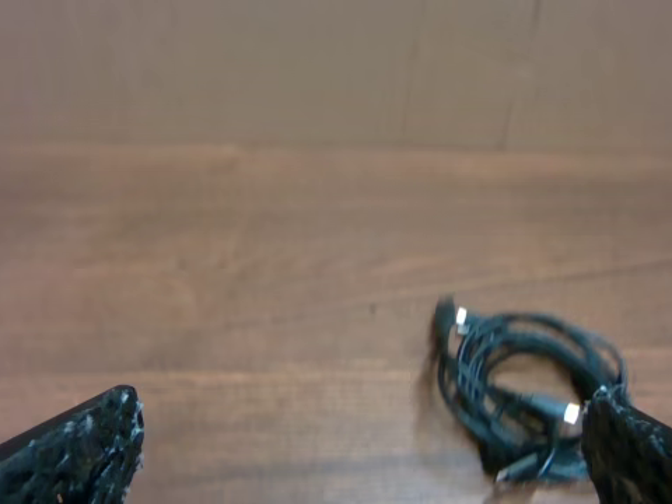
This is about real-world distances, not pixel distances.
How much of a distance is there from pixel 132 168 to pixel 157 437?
36.5cm

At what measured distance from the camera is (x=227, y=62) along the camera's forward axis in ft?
1.841

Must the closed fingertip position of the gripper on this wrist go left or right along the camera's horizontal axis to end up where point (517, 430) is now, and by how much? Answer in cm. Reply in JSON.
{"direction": "right", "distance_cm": 10.7}

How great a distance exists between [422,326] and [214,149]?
0.382m

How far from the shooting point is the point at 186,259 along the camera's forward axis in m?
0.416

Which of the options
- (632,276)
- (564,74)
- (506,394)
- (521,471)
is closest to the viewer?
(521,471)

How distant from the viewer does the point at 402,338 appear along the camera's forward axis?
1.142 ft

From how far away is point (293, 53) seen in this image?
0.559 metres

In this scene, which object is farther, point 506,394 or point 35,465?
point 506,394

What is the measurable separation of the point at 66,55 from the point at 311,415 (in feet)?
1.684

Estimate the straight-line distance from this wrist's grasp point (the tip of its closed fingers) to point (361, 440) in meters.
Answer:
0.202

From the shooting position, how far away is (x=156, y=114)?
0.592m

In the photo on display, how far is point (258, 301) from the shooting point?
0.375 meters

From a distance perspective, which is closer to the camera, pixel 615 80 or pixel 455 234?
pixel 455 234

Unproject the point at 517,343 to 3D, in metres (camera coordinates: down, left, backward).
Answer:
(0.069, -0.136, -0.331)

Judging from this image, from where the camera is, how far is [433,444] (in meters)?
0.278

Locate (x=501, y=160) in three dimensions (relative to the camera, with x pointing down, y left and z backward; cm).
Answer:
(-12.7, -23.0, -61.5)

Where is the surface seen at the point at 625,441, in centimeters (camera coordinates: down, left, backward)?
(3.4, -5.2, -7.8)

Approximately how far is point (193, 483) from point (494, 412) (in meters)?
0.187

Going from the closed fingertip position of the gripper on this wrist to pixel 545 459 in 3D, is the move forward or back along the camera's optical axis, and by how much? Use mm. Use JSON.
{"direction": "forward", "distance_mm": 147}

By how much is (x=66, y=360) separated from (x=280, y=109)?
1.293 feet

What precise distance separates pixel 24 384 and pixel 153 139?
1.256ft

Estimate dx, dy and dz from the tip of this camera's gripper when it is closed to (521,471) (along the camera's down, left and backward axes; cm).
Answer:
(8.6, -9.5, -14.4)

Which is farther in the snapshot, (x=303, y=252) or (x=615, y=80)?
(x=615, y=80)

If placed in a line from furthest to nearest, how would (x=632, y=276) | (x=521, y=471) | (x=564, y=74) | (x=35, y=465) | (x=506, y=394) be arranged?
(x=564, y=74) > (x=632, y=276) > (x=506, y=394) > (x=521, y=471) > (x=35, y=465)

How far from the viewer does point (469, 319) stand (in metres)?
0.357

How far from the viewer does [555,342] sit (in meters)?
0.327
